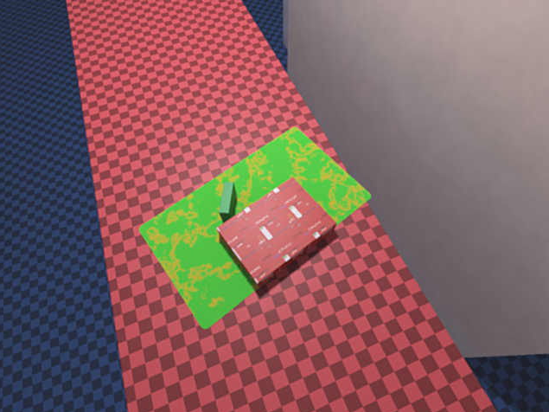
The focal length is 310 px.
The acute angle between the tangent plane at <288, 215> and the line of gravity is 90°.
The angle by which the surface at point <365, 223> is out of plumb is 90°.
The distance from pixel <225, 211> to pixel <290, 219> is 13 centimetres.
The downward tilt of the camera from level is 62°.
